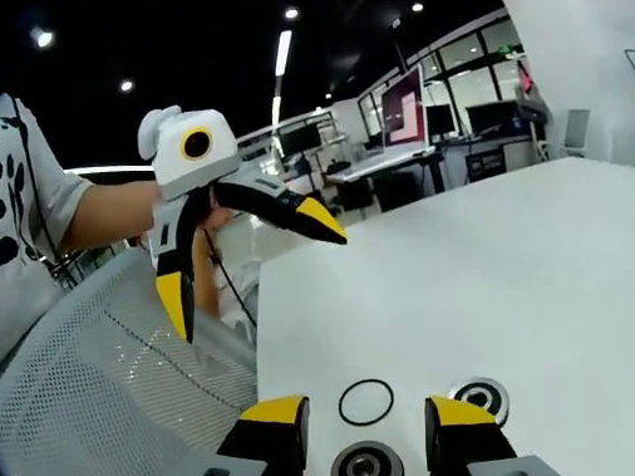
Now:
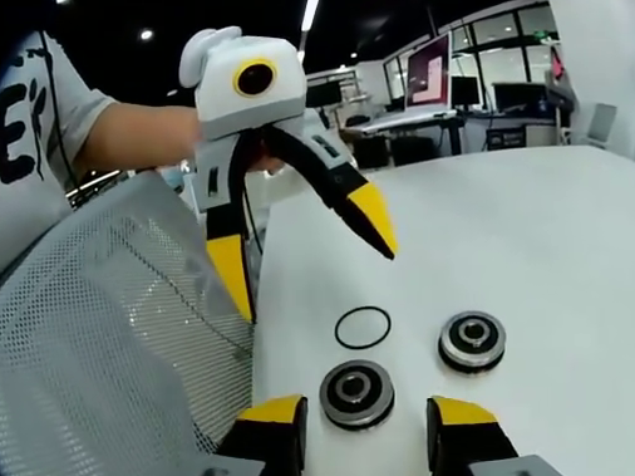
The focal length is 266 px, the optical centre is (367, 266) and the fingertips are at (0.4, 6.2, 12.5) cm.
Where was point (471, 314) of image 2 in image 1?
[472, 382]
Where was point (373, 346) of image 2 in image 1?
[378, 421]
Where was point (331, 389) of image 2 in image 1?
[343, 472]
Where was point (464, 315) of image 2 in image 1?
[466, 384]
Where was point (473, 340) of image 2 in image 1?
[477, 405]
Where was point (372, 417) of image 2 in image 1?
out of view
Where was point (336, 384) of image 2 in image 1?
[347, 467]
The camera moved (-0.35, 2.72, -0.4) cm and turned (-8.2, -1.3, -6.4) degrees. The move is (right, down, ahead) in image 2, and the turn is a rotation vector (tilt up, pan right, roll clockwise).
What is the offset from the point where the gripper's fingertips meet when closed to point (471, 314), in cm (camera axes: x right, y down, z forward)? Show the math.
Same point in image 1: (472, 382)
Lens distortion: too large to triangulate
Depth by eye ~ 16.5 cm
Right of the camera ~ 6.9 cm
Down from the camera ~ 3.2 cm
Offset = (right, down, depth) - fingertips = (6.9, 3.2, 16.5) - (0.4, 6.2, 12.5) = (6.5, -3.0, 4.0) cm
If I closed now, would that point be between the fingertips? no
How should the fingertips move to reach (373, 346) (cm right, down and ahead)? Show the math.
Same point in image 1: (378, 421)
Lens distortion: too large to triangulate
Depth by eye ~ 18.2 cm
Right of the camera = (x - centre x) * depth / focal length = (373 - 367) * 18.2 / 266 = 0.4 cm
Down from the camera = (y - centre y) * depth / focal length = (346 - 266) * 18.2 / 266 = 5.5 cm
Offset = (right, down, depth) - fingertips = (0.4, 5.5, 18.2) - (0.4, 6.2, 12.5) = (0.0, -0.7, 5.7) cm
If I closed now, would that point be between the fingertips? no
